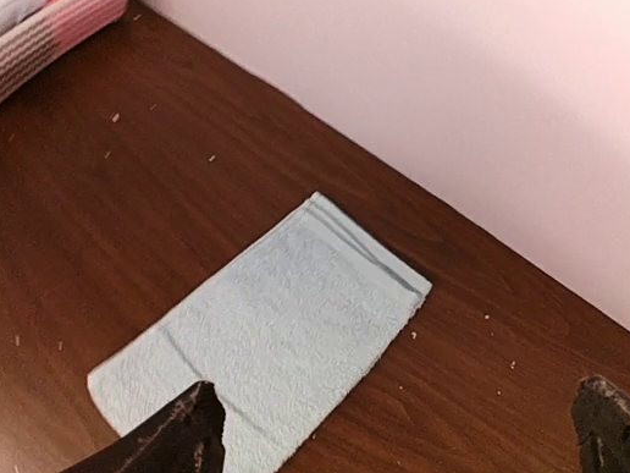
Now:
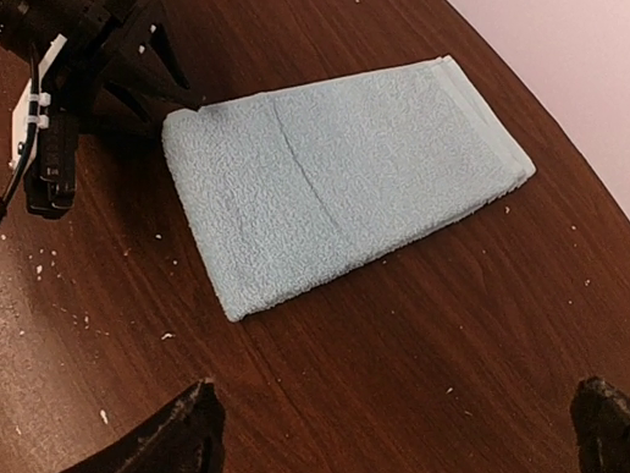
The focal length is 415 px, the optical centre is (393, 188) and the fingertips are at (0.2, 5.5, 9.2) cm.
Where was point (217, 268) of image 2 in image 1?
out of view
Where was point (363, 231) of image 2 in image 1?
[284, 428]
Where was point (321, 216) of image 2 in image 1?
[246, 427]
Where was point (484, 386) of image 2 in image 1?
out of view
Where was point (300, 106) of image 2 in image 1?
[191, 327]
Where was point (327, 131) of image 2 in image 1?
[222, 342]
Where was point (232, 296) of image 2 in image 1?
out of view
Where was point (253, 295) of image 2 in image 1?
out of view
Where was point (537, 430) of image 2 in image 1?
out of view
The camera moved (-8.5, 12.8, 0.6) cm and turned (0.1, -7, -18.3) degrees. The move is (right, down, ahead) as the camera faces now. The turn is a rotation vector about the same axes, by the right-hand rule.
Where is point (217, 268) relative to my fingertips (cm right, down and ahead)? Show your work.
Match in image 1: out of view, so can't triangulate
Depth by eye: about 24.1 cm
Right of the camera: about -11.0 cm
Down from the camera: about 5.0 cm
From the fingertips = (right, down, depth) - fingertips = (-11.0, 5.0, 24.1) - (0.2, 5.5, 9.2) = (-11.2, -0.5, 14.9) cm
If I closed now, would that point be between the fingertips? no
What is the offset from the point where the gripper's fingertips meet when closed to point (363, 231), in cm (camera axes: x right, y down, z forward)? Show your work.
Match in image 1: (284, 428)
Lens distortion: too large to triangulate
Depth by eye: about 29.0 cm
Right of the camera = (x - centre x) * depth / focal length = (363 - 393) * 29.0 / 415 = -2.1 cm
Down from the camera = (y - centre y) * depth / focal length = (231 - 188) * 29.0 / 415 = 3.0 cm
From the fingertips = (right, down, depth) - fingertips = (-2.1, 3.0, 29.0) - (0.2, 5.5, 9.2) = (-2.3, -2.5, 19.8) cm
If I closed now, would that point be between the fingertips? no
